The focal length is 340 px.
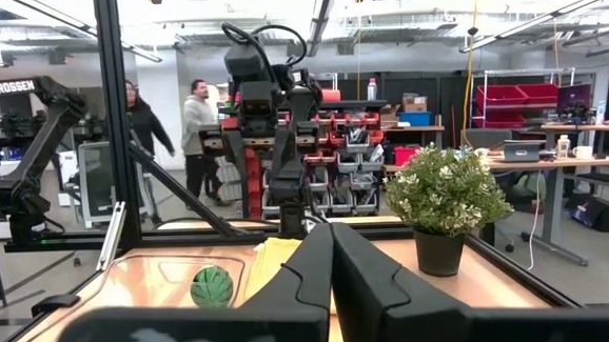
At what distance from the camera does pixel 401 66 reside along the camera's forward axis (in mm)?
4588

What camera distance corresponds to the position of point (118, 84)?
680 millimetres

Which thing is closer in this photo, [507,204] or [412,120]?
[507,204]

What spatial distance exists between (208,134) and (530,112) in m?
4.111

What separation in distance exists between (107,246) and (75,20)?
4.378 metres

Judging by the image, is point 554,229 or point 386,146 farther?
point 554,229

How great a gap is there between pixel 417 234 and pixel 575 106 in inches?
153.34

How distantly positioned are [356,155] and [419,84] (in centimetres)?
199.2

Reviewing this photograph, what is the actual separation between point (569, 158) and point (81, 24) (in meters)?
5.074

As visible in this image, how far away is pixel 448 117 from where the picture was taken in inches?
146.25

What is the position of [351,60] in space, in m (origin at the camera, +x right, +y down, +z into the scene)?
(0.621, -1.472, 4.595)

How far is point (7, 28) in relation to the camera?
411.8cm

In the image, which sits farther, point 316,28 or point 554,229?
point 316,28

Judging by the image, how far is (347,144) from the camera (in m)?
2.210

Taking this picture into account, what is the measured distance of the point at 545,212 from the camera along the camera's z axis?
2.809m

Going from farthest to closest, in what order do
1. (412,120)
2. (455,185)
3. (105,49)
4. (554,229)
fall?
1. (412,120)
2. (554,229)
3. (105,49)
4. (455,185)

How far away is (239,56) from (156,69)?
4.859 metres

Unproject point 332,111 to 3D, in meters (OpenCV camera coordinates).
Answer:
(0.182, -0.394, 2.265)

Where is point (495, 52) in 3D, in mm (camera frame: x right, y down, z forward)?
(2540, -1581, 4608)

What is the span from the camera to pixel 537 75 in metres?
4.135

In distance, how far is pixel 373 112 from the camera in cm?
224.5

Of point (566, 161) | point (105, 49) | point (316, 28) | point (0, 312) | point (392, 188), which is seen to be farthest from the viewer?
point (316, 28)

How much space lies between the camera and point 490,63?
461.1 cm
